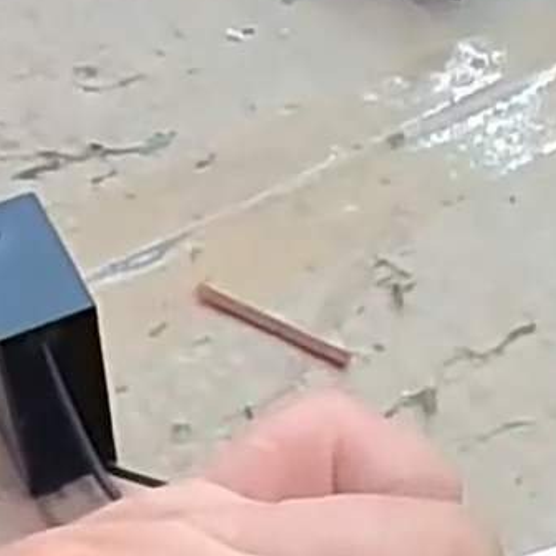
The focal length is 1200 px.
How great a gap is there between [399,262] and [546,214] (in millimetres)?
39

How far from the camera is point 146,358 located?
0.820 ft

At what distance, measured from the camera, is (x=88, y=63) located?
30.2 cm

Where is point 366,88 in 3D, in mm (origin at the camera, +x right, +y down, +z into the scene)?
(22, -48, 301)

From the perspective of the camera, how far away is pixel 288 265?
264 millimetres

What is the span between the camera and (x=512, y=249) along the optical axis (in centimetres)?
26.9

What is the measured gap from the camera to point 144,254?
26.5 cm

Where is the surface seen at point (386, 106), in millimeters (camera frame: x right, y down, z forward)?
(27, -42, 294)

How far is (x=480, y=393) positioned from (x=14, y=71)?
14.2 cm

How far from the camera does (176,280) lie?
260 mm

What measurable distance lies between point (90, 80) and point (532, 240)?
116 millimetres

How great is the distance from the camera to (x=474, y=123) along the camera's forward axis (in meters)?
0.292

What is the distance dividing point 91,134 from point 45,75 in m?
0.025

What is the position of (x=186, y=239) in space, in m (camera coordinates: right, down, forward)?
(-0.020, -0.009, 0.268)

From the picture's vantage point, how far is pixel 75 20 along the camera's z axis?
313mm

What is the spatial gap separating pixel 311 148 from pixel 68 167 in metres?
0.057

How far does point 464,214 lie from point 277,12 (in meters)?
0.085

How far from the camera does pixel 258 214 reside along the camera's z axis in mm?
275
